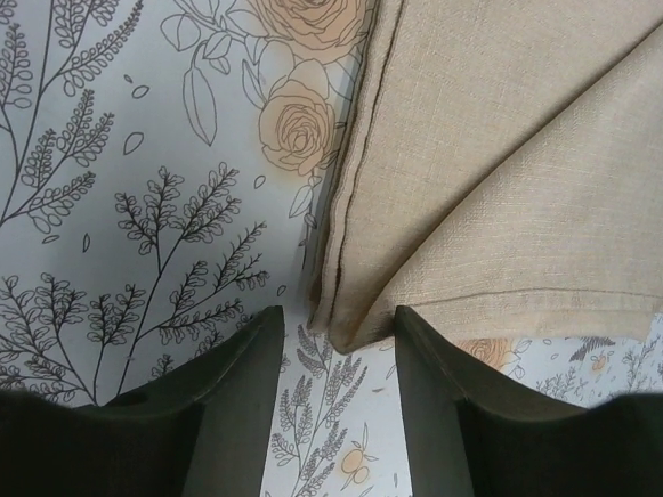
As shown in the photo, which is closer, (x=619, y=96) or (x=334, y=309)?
(x=334, y=309)

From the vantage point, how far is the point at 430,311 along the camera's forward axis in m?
0.175

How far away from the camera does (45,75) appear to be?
0.106 meters

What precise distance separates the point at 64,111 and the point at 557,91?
184 millimetres

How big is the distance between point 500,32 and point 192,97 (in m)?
0.117

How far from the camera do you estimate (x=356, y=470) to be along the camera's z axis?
0.637ft

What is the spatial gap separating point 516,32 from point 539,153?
0.158 feet

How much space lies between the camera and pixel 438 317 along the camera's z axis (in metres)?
0.178

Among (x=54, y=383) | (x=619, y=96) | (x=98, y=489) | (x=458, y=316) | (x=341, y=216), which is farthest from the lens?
(x=619, y=96)

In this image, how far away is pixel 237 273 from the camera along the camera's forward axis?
0.143 m

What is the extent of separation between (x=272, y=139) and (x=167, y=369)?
78 millimetres

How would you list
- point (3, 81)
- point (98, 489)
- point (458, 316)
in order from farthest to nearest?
1. point (458, 316)
2. point (3, 81)
3. point (98, 489)

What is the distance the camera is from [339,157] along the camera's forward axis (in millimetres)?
149

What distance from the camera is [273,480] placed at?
0.172 meters

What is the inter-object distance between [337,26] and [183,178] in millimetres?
65

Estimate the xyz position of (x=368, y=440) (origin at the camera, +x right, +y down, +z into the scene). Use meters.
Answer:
(0.016, 0.083, 0.192)

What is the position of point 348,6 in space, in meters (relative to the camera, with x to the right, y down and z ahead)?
(0.005, -0.074, 0.136)

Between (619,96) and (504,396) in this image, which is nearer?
(504,396)

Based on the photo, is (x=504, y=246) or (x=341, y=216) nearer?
(x=341, y=216)

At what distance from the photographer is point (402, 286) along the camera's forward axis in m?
0.164

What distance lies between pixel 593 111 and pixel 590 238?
0.064 m

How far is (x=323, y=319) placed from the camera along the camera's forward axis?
6.22 inches

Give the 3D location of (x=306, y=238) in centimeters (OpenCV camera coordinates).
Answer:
(-0.8, -0.3, 15.1)
